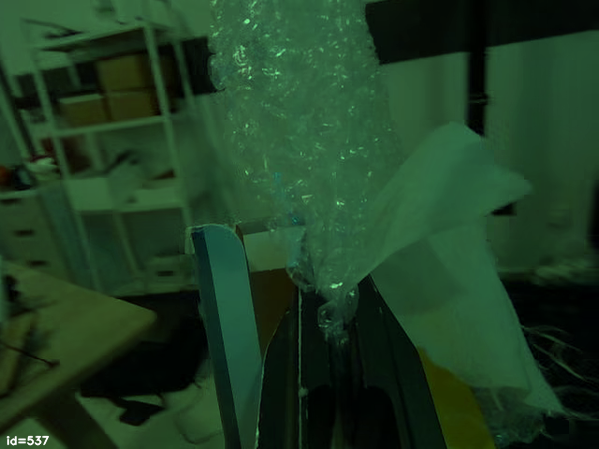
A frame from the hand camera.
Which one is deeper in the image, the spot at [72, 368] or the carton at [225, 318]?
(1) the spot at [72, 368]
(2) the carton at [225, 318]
1
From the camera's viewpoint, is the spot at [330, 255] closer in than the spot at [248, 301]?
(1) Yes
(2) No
1
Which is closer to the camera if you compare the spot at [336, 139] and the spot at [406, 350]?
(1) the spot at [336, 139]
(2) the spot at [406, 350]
2
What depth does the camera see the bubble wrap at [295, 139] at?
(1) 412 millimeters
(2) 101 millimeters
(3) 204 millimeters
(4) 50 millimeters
2
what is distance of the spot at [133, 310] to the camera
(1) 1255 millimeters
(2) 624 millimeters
2
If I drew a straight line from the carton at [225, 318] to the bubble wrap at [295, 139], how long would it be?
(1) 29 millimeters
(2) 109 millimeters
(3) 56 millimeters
3
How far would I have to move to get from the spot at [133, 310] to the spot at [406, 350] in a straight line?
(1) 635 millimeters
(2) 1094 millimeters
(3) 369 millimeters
1
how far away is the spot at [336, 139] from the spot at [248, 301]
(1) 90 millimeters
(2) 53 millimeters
2
